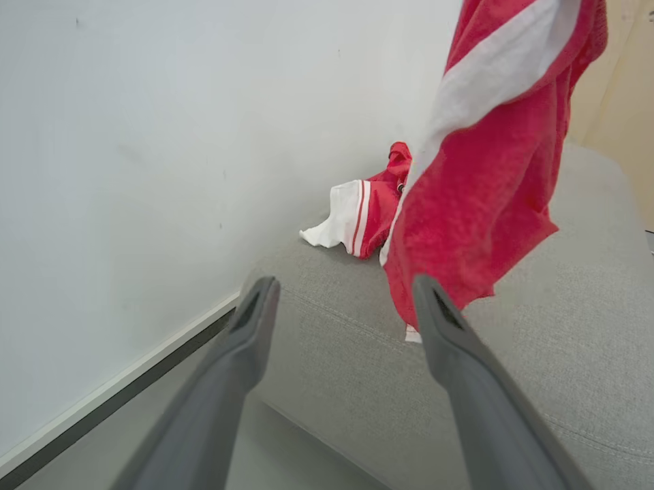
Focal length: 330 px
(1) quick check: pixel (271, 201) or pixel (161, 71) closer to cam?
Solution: pixel (161, 71)
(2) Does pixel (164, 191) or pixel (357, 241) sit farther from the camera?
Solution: pixel (164, 191)
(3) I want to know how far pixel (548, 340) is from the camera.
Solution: ~33.7 centimeters
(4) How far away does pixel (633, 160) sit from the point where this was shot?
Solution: ~133.4 centimeters
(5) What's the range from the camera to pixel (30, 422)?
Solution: ~49.0 centimeters
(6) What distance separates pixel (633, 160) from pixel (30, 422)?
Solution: ~204.8 centimeters
